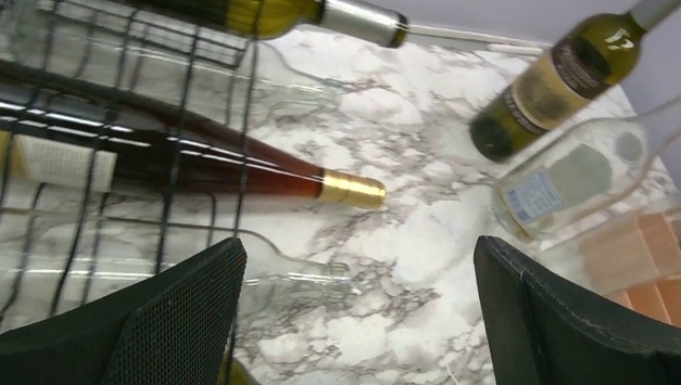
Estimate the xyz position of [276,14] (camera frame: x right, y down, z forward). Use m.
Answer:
(-0.044, -0.124, 0.329)

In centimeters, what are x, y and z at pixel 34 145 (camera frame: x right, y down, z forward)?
(-19.2, -3.0, 31.1)

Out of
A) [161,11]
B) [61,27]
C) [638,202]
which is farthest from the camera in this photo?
[638,202]

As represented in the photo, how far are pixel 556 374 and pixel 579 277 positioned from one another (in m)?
0.540

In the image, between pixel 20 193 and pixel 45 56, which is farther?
pixel 45 56

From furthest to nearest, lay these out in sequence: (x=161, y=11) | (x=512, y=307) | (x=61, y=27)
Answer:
(x=61, y=27), (x=161, y=11), (x=512, y=307)

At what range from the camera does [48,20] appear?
1.371 ft

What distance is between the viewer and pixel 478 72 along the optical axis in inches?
25.65

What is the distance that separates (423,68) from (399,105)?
0.085 meters

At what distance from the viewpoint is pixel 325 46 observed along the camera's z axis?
0.550m

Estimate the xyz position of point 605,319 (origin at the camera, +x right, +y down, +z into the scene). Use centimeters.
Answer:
(4.7, 2.3, 8.0)

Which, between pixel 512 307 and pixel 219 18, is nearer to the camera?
pixel 512 307

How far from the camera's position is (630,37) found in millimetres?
416

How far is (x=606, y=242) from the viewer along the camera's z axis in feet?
1.764

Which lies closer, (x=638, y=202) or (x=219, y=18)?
(x=219, y=18)

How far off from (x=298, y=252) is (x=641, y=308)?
409 mm

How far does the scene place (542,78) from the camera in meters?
0.475

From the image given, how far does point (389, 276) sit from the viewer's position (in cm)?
45.0

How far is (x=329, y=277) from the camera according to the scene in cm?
36.1

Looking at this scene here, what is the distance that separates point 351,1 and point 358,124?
18.3cm

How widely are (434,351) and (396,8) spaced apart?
42.5 cm

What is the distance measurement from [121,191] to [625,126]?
437mm

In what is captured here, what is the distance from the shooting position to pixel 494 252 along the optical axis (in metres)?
0.127
